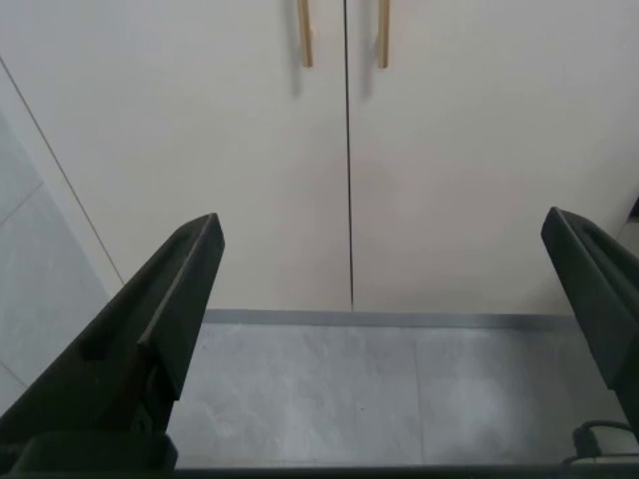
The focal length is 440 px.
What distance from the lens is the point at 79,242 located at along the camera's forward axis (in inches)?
25.39

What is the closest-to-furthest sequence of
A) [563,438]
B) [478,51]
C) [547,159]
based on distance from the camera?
[478,51]
[547,159]
[563,438]

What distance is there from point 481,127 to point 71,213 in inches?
21.54

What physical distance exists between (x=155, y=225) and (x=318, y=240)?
0.739 feet

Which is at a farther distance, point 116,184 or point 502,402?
point 502,402

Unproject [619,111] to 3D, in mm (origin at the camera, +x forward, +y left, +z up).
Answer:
(454, -338, 145)

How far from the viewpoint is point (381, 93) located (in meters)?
0.462

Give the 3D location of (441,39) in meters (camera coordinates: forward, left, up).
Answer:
(0.420, -0.122, 0.200)

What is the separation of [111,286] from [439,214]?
526 millimetres

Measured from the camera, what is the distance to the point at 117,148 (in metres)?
0.529

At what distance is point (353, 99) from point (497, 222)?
26.4cm

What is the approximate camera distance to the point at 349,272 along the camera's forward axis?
648 mm

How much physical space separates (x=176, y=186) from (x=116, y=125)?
0.316 ft

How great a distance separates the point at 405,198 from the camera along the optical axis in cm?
55.3

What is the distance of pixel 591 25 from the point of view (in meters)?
0.400

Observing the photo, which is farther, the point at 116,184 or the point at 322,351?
the point at 322,351

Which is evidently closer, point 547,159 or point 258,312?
point 547,159

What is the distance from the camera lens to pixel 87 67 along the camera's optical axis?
46.7 centimetres

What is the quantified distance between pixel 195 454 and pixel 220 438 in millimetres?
42

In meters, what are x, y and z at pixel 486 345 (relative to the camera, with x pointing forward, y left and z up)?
(0.747, -0.301, -0.191)

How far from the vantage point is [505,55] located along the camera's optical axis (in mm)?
426

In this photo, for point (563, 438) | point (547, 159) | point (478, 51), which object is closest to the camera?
point (478, 51)

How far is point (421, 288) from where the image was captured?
66.3 centimetres
